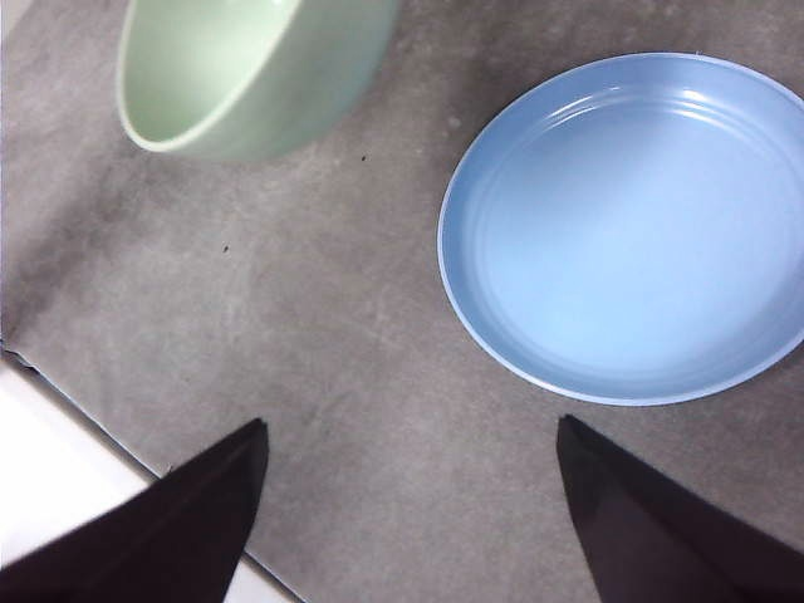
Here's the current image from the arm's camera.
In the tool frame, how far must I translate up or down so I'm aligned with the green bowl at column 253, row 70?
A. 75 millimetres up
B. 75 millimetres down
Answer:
A. 75 millimetres up
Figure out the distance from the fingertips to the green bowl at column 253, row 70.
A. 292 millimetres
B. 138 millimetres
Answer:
B. 138 millimetres
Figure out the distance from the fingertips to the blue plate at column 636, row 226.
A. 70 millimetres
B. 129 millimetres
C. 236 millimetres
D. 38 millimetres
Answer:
C. 236 millimetres
